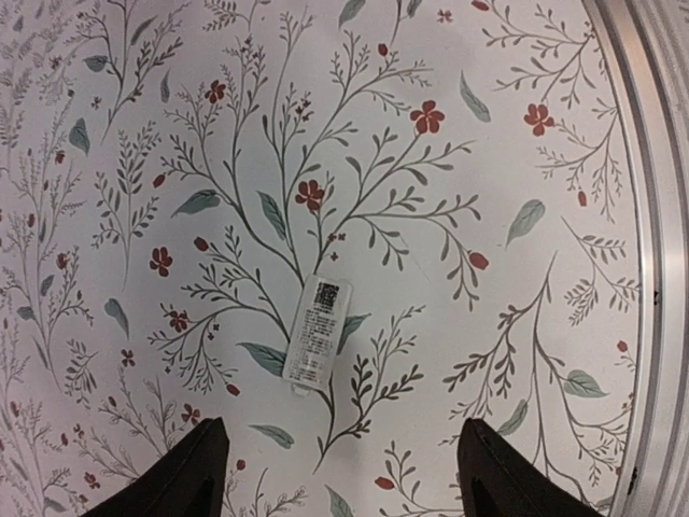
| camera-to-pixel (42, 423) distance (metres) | 0.21 |
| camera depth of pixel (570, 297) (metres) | 0.17 |
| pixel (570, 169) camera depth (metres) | 0.17 |
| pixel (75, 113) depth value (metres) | 0.21 |
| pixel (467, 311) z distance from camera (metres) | 0.17 |
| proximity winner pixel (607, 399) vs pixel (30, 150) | pixel (607, 399) |
